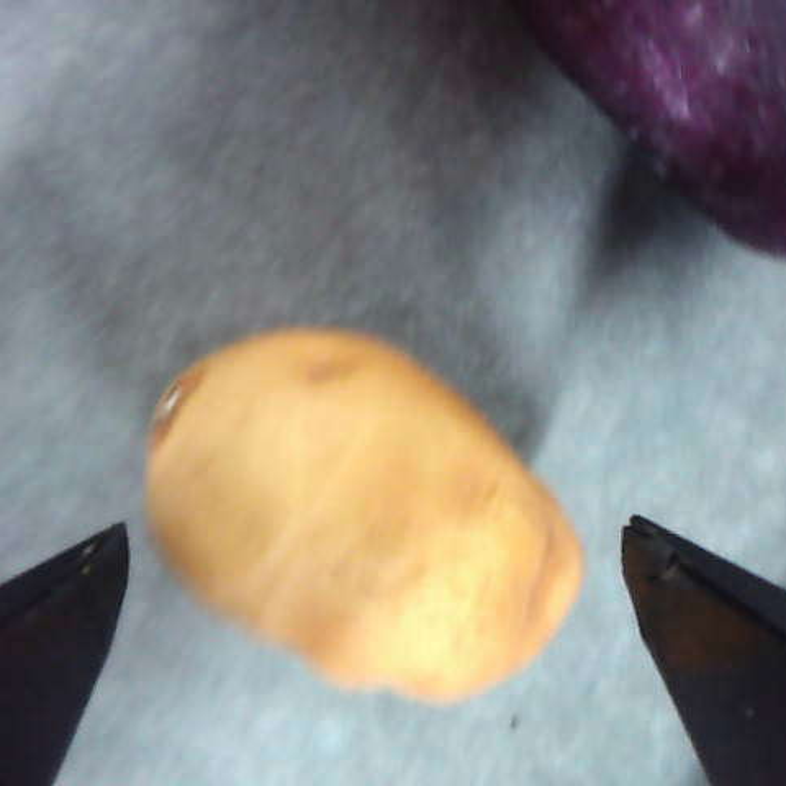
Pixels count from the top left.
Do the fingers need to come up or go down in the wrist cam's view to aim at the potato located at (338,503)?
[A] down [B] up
[B]
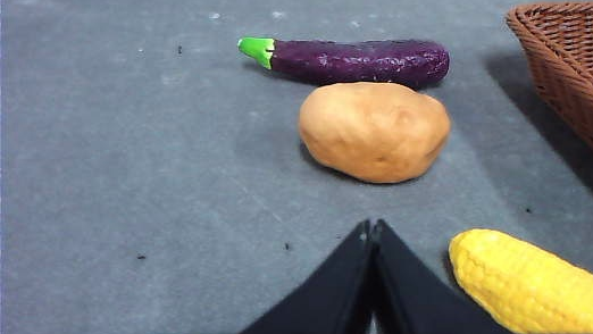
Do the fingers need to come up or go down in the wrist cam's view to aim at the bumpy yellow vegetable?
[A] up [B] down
[B]
